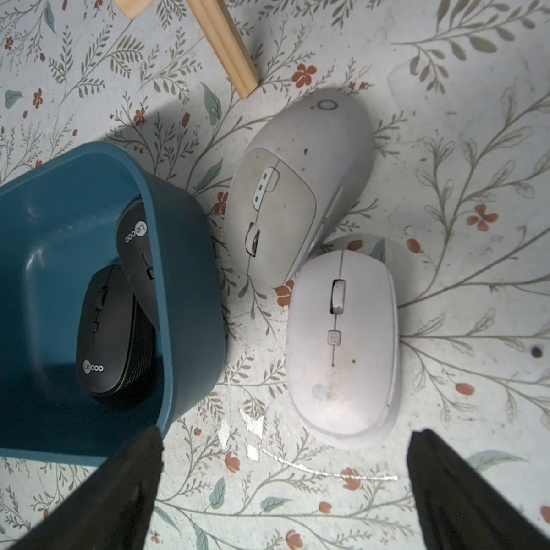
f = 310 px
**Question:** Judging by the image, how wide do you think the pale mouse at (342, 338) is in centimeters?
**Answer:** 5.6

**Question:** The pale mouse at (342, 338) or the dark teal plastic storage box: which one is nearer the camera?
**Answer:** pale mouse

